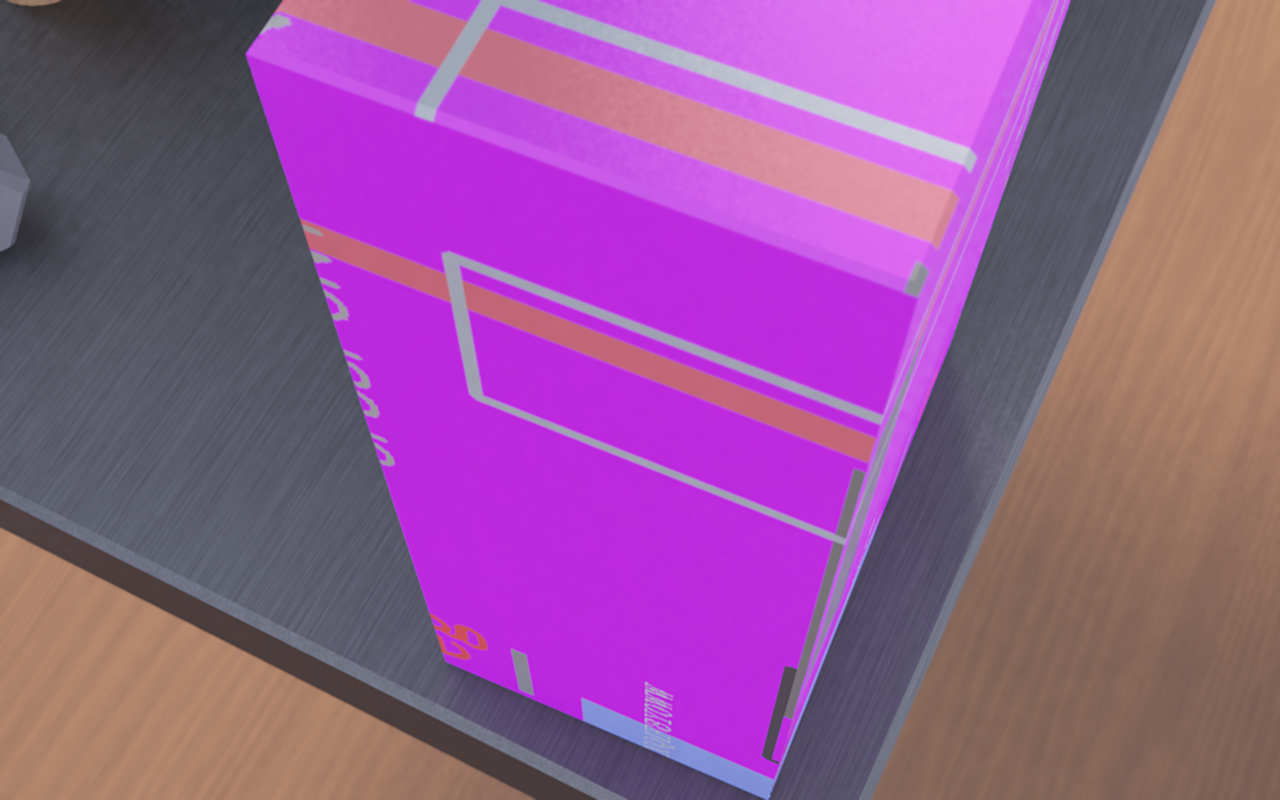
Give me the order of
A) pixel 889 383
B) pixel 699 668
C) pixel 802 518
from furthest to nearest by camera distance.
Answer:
pixel 699 668
pixel 802 518
pixel 889 383

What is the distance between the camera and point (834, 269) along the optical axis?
134 millimetres

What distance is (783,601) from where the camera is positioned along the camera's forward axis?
202 millimetres

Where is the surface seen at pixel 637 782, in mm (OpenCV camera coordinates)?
(0, 68, 287)

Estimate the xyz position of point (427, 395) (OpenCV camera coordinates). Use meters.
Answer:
(-0.025, -0.001, 0.194)

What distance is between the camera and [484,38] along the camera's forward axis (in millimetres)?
144

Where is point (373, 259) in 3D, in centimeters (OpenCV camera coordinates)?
(-2.8, -1.5, 16.9)

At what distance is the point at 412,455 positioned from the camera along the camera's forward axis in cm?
21.3

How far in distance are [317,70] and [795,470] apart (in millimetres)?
64

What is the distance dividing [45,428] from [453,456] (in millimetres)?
146

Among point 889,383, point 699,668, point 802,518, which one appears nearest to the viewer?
point 889,383

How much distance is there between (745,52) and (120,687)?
1187mm

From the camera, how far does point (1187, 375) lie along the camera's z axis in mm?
1357

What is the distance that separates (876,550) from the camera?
0.307m

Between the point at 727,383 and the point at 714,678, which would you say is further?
the point at 714,678

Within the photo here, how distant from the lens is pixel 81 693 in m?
1.228

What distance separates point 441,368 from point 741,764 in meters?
0.116

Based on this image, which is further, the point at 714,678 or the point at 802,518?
the point at 714,678

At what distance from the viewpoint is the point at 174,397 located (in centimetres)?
32.2

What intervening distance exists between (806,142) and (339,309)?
6.6 cm

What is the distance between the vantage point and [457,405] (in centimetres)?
19.2

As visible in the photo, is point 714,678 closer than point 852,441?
No

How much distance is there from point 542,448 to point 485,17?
2.44 inches
